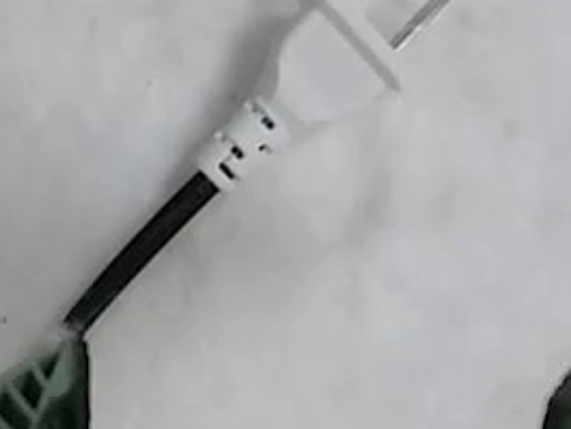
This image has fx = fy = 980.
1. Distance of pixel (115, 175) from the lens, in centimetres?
16 centimetres.
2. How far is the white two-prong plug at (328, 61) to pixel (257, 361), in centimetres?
Close to 5 centimetres.
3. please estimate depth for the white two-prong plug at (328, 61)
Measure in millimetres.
Looks like 162 millimetres.
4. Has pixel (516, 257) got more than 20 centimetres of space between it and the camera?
No.
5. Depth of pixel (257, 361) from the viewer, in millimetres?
Estimated at 159 millimetres.
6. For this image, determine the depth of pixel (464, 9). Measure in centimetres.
17 centimetres from the camera.
